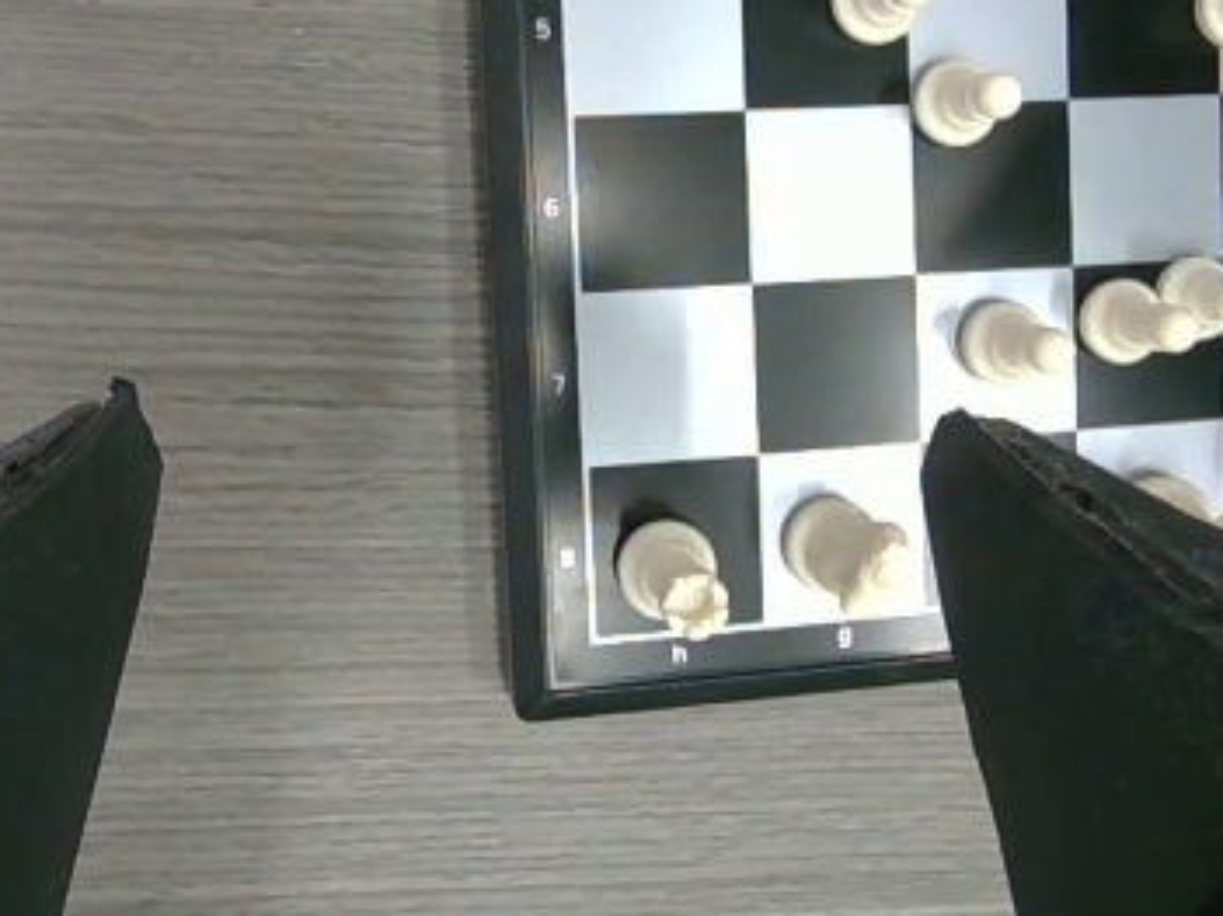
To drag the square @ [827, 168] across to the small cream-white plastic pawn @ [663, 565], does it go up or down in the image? Down.
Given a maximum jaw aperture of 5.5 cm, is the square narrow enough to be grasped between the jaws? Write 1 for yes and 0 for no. 1
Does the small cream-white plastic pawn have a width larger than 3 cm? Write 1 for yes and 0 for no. 0
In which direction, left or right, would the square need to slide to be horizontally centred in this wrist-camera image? Left.
